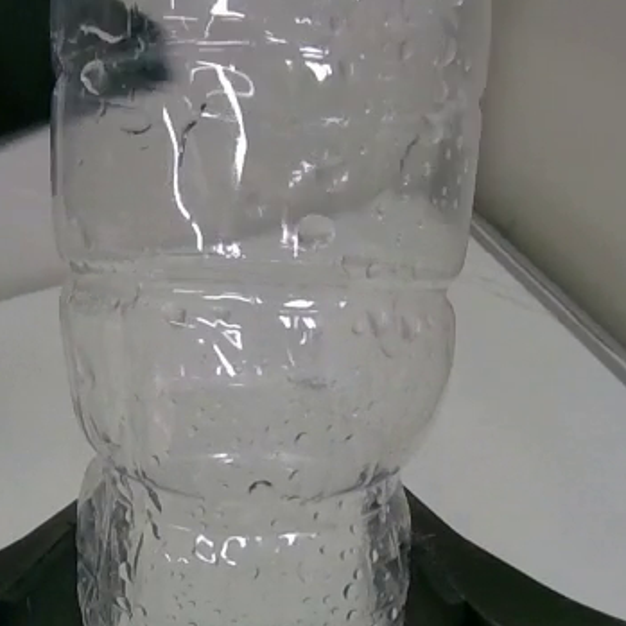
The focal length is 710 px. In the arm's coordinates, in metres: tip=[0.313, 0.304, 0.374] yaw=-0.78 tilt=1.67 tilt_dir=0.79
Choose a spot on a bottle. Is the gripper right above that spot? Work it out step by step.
Bottle: pixel (264, 126)
Going straight down, the gripper lands at: (249, 492)
Error right in the image ~ 0.003 m
Error up in the image ~ -0.012 m (measured parallel to the ground, though from here the point appears above the landing spot)
Image right, in the arm's axes = (cos(yaw), sin(yaw)) = (cos(-0.78), sin(-0.78)) = (0.711, -0.703)
Image up, in the arm's axes = (-sin(yaw), cos(yaw)) = (0.703, 0.711)
Move = error right * image right + error up * image up = 0.003 * (0.711, -0.703) + (-0.012) * (0.703, 0.711) = (-0.006, -0.011) m
Goal = tip + move = (0.313, 0.304) + (-0.006, -0.011) = (0.307, 0.293) m
Length of the move = sqrt((-0.006)**2 + (-0.011)**2) = 0.013 m
Lined up (within 0.02 m)? 0.013 < 0.02, so yes
